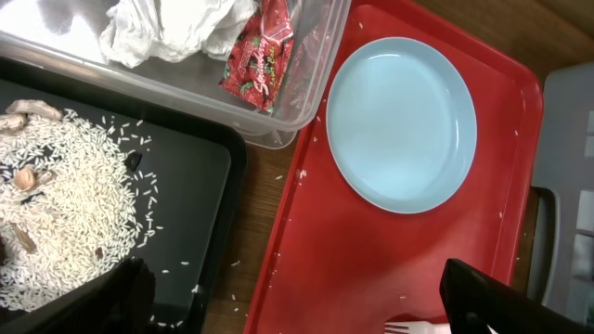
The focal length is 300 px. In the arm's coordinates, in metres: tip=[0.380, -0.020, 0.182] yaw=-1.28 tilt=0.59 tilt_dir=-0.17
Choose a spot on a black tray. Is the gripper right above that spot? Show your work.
Black tray: at (197, 157)
Where the gripper would land: (237, 217)
Gap right in the picture: about -0.037 m
Gap up in the picture: about 0.055 m
Picture right, in the arm's axes = (cos(yaw), sin(yaw)) = (cos(-1.28), sin(-1.28)) = (0.287, -0.958)
Picture up, in the arm's axes = (-sin(yaw), cos(yaw)) = (0.958, 0.287)
Move = gap right * picture right + gap up * picture up = -0.037 * (0.287, -0.958) + 0.055 * (0.958, 0.287) = (0.042, 0.051) m
Target = tip + move = (0.380, -0.020) + (0.042, 0.051) = (0.422, 0.031) m
Distance to move = sqrt(0.042^2 + 0.051^2) = 0.066 m
Lined up (within 0.02 m)? 0.066 >= 0.02, so no
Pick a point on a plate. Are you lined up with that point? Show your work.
Plate: at (401, 124)
Where the gripper would land: (237, 217)
Gap right in the picture: about 0.176 m
Gap up in the picture: about 0.099 m
Picture right, in the arm's axes = (cos(yaw), sin(yaw)) = (cos(-1.28), sin(-1.28)) = (0.287, -0.958)
Picture up, in the arm's axes = (-sin(yaw), cos(yaw)) = (0.958, 0.287)
Move = gap right * picture right + gap up * picture up = 0.176 * (0.287, -0.958) + 0.099 * (0.958, 0.287) = (0.145, -0.140) m
Target = tip + move = (0.380, -0.020) + (0.145, -0.140) = (0.525, -0.160) m
Distance to move = sqrt(0.145^2 + (-0.140)^2) = 0.202 m
Lined up (within 0.02 m)? 0.202 >= 0.02, so no
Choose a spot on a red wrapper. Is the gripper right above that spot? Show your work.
Red wrapper: at (261, 52)
Where the gripper would land: (237, 217)
Gap right in the picture: about 0.017 m
Gap up in the picture: about 0.150 m
Picture right, in the arm's axes = (cos(yaw), sin(yaw)) = (cos(-1.28), sin(-1.28)) = (0.287, -0.958)
Picture up, in the arm's axes = (-sin(yaw), cos(yaw)) = (0.958, 0.287)
Move = gap right * picture right + gap up * picture up = 0.017 * (0.287, -0.958) + 0.150 * (0.958, 0.287) = (0.149, 0.027) m
Target = tip + move = (0.380, -0.020) + (0.149, 0.027) = (0.529, 0.007) m
Distance to move = sqrt(0.149^2 + 0.027^2) = 0.151 m
Lined up (within 0.02 m)? 0.151 >= 0.02, so no
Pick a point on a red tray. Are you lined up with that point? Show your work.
Red tray: at (355, 258)
Where the gripper would land: (237, 217)
Gap right in the picture: about 0.121 m
Gap up in the picture: about -0.043 m
Picture right, in the arm's axes = (cos(yaw), sin(yaw)) = (cos(-1.28), sin(-1.28)) = (0.287, -0.958)
Picture up, in the arm's axes = (-sin(yaw), cos(yaw)) = (0.958, 0.287)
Move = gap right * picture right + gap up * picture up = 0.121 * (0.287, -0.958) + (-0.043) * (0.958, 0.287) = (-0.006, -0.128) m
Target = tip + move = (0.380, -0.020) + (-0.006, -0.128) = (0.374, -0.148) m
Distance to move = sqrt((-0.006)^2 + (-0.128)^2) = 0.128 m
Lined up (within 0.02 m)? 0.128 >= 0.02, so no
